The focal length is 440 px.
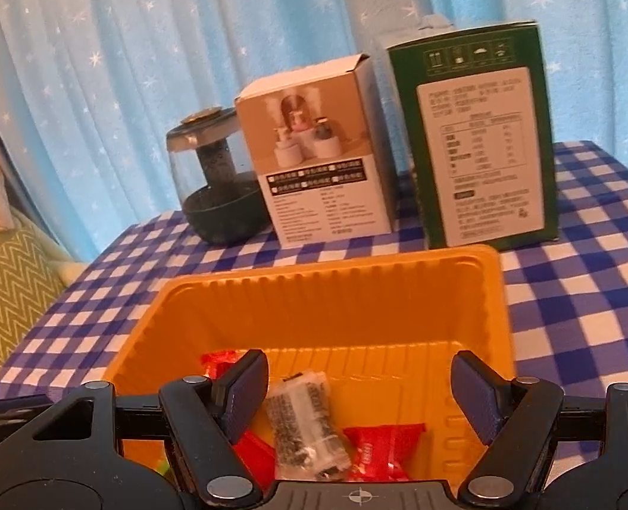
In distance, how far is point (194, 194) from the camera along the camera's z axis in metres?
0.565

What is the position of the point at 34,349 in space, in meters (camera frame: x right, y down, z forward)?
(-0.362, 0.119, 0.481)

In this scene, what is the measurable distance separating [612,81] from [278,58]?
549 millimetres

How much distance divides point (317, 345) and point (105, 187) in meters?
1.014

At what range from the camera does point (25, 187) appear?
49.14 inches

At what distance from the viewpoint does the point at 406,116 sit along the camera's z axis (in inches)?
13.28

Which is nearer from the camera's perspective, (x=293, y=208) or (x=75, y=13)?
(x=293, y=208)

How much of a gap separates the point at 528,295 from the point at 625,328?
0.086m

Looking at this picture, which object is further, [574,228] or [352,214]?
[352,214]

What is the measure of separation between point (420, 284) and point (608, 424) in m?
0.237

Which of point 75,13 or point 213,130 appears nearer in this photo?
point 213,130

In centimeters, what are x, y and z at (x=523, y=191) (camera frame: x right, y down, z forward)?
(18.2, -5.6, 35.6)

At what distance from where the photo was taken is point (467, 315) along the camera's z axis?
290 millimetres

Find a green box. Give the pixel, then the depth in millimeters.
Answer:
[480, 150], 343 millimeters

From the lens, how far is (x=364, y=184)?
460 mm

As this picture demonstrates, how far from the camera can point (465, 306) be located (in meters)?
0.290

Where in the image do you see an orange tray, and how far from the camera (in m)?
(336, 305), 0.327 m

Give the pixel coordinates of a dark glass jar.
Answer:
[215,185]

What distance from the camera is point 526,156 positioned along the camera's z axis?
0.340 m

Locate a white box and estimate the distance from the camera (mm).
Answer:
(315, 155), 456 mm

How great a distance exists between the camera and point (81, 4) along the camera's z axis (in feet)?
2.604
